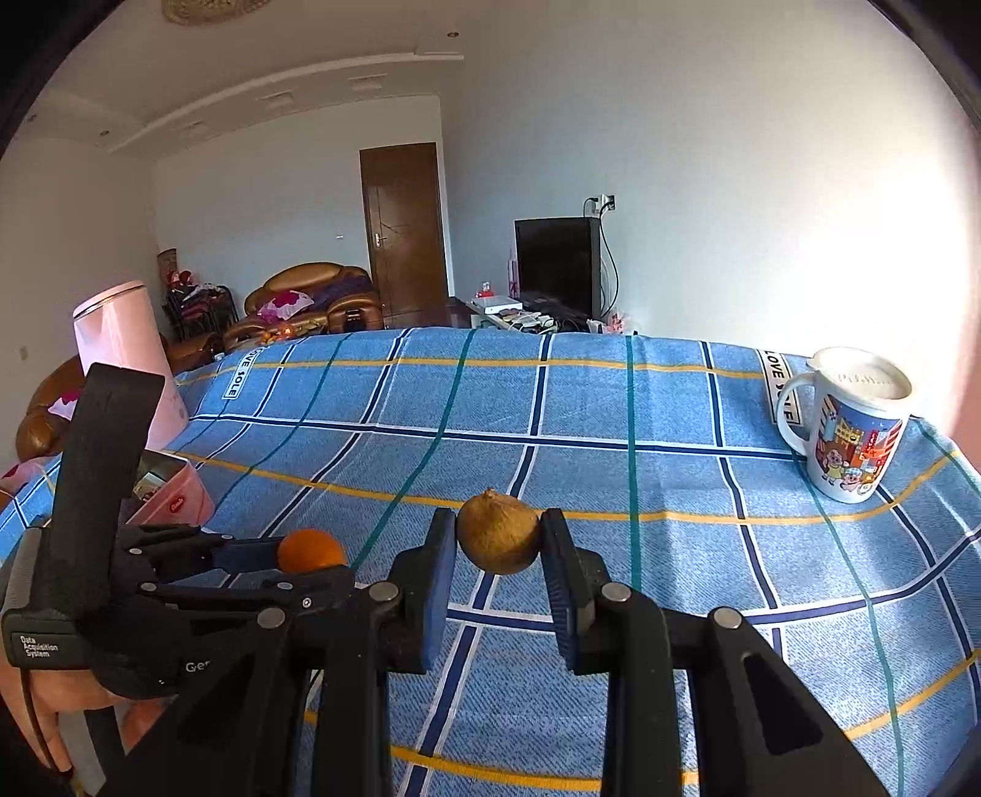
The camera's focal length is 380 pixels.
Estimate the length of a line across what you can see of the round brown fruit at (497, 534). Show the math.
Physical span: about 2.5 cm
Edge pixels: (483, 570), (513, 496)
Apparent span = sqrt((513 - 483)^2 + (570 - 496)^2) = 80 px
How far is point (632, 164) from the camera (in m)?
1.186
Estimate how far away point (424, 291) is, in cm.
427.8
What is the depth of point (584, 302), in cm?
151.8
